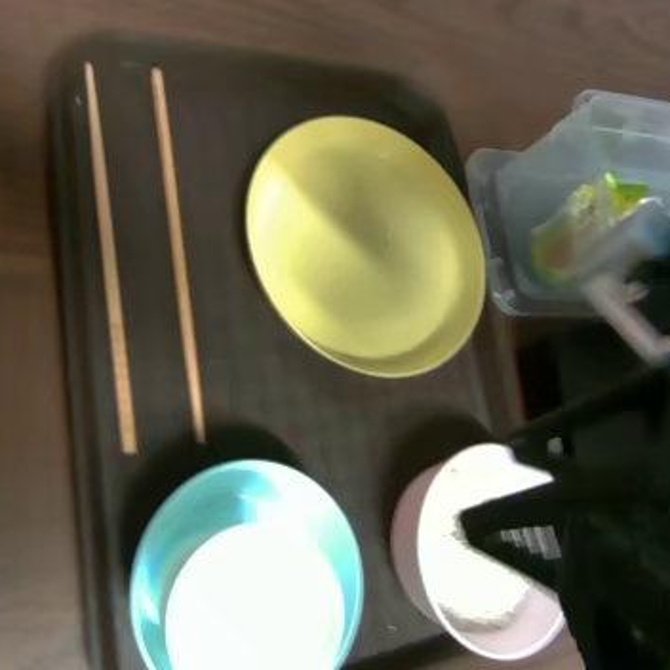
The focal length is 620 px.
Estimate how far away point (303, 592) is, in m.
0.266
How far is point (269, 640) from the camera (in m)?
0.259
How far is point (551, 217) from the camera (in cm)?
48.1
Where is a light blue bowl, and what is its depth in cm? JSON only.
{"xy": [242, 492], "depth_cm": 31.2}
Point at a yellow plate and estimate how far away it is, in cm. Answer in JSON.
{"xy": [364, 242], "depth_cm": 43.6}
